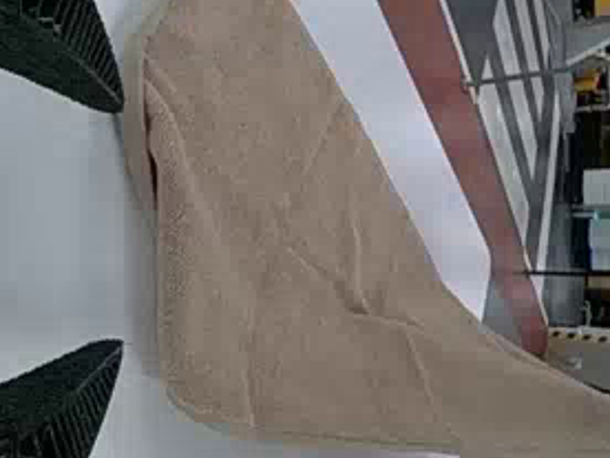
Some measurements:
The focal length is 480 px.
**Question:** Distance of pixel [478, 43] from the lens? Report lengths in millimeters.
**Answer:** 3756

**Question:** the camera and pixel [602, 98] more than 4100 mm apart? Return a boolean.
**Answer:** true

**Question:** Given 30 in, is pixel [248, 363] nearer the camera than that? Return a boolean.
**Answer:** true

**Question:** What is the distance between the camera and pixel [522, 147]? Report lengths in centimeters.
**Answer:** 511

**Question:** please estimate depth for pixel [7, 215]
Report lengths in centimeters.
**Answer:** 23

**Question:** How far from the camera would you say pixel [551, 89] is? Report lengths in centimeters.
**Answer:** 670

